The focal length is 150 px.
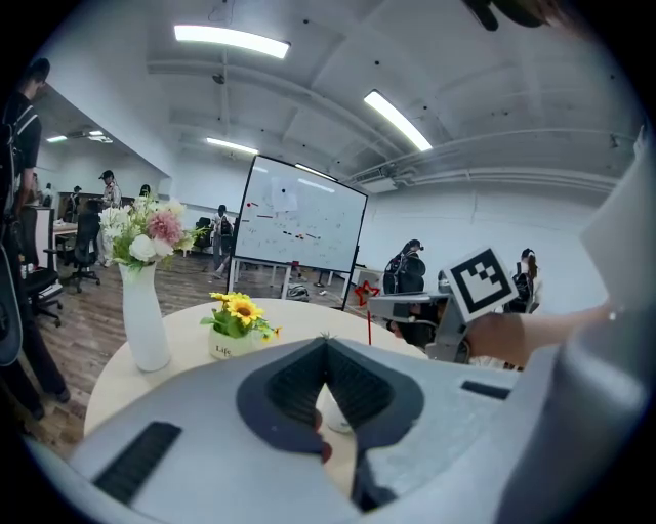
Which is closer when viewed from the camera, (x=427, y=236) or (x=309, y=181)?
(x=309, y=181)

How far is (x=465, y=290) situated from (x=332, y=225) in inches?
55.59

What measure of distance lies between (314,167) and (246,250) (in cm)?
364.4

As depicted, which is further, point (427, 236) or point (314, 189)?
point (427, 236)

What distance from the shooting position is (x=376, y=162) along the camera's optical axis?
11.112 ft

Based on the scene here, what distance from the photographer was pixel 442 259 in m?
2.486

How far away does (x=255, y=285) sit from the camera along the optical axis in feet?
9.368

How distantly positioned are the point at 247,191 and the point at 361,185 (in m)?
3.507

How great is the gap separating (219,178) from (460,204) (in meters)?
5.706

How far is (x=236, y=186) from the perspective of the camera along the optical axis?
3.697 meters

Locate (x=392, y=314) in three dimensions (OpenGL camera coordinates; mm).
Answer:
(86, -70, -189)

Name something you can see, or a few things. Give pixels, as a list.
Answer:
- cup [337, 421]

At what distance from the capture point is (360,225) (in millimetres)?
1609

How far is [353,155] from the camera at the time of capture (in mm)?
3232

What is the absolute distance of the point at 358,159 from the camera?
11.328ft

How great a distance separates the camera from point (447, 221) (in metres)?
2.485

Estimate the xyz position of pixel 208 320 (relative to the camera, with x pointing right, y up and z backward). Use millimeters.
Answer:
(-292, -146, -313)

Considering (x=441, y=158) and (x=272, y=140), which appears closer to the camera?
(x=441, y=158)
